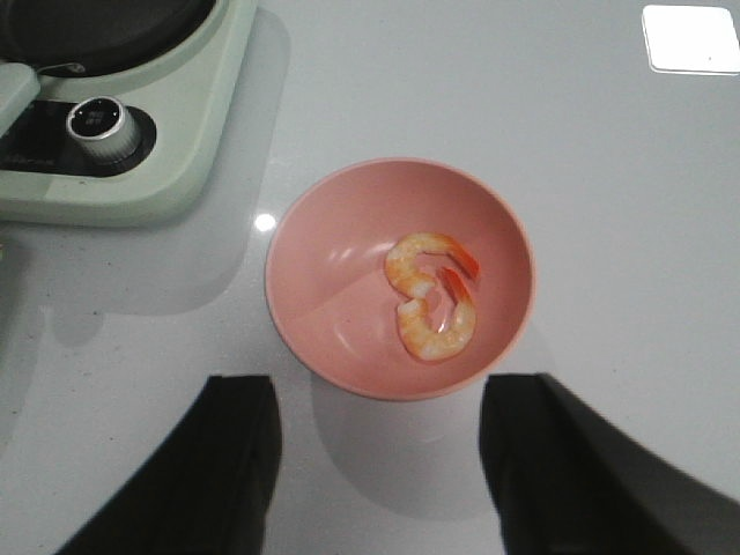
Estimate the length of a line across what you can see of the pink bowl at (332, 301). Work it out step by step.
Physical size ≈ 13.3 cm
Edge pixels: (266, 279), (533, 279)
Size in pixels = 533 - 266 = 267 px
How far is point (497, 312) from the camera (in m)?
0.30
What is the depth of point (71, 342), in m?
0.34
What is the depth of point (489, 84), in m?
0.41
